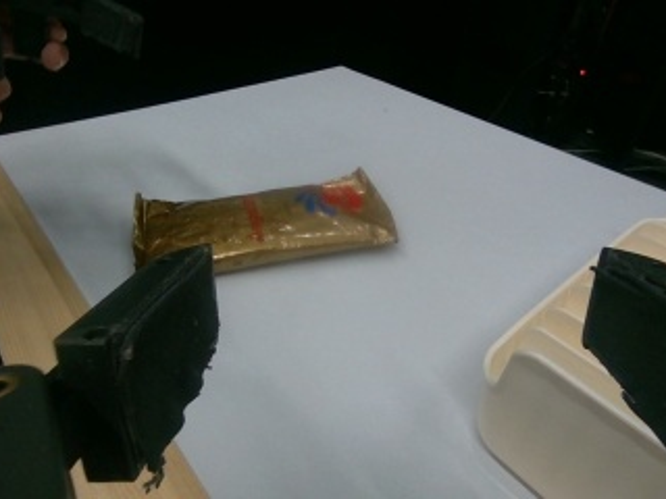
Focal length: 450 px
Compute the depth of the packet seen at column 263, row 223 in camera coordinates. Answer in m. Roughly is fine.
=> approximately 0.35 meters
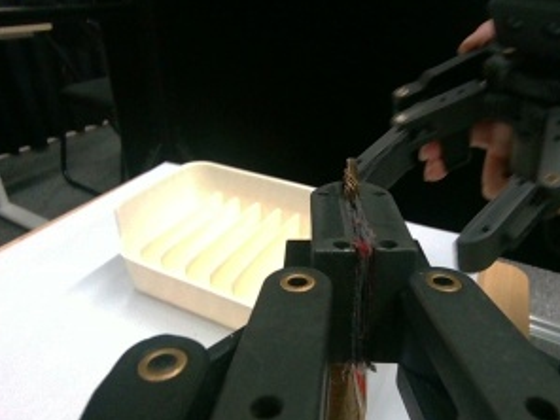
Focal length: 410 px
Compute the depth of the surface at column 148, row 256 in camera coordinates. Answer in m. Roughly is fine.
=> approximately 0.39 meters
